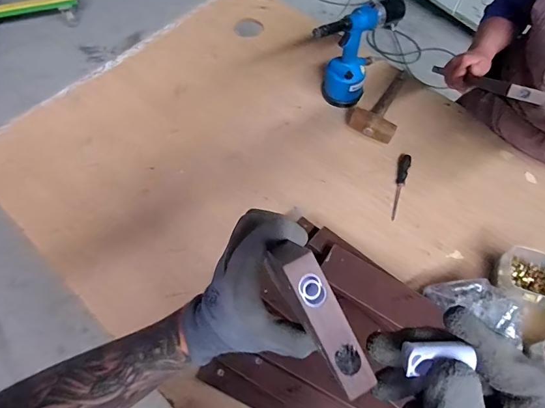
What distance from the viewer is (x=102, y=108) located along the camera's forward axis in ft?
3.415

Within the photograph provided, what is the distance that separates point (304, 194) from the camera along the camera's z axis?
3.154ft

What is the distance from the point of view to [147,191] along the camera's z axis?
0.917 metres

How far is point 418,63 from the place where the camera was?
225.6cm

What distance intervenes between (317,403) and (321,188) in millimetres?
478

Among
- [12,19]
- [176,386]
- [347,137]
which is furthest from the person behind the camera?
[12,19]

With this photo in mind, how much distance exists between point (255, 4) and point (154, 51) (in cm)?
40.2

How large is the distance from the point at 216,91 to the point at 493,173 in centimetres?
79.2

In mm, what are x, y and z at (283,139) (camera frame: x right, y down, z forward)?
(31, -176, 1019)

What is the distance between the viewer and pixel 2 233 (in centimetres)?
170.9

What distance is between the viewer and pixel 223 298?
1.054 feet

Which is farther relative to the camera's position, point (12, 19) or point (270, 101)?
point (12, 19)

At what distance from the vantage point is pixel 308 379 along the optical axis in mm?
717

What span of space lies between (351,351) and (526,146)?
0.960 metres

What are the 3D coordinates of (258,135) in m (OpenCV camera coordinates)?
(-0.037, -0.185, 1.014)

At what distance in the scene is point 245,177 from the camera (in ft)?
3.180

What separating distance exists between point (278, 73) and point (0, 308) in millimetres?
1446

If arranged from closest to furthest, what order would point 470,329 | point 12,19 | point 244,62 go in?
point 470,329, point 244,62, point 12,19

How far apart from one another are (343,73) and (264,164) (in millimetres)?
327

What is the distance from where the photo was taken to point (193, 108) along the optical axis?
1044 mm

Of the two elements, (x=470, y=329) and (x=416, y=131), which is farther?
(x=416, y=131)

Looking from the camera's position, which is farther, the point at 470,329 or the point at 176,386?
the point at 176,386

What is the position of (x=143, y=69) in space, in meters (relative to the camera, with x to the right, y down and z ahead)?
(-0.381, -0.399, 1.124)
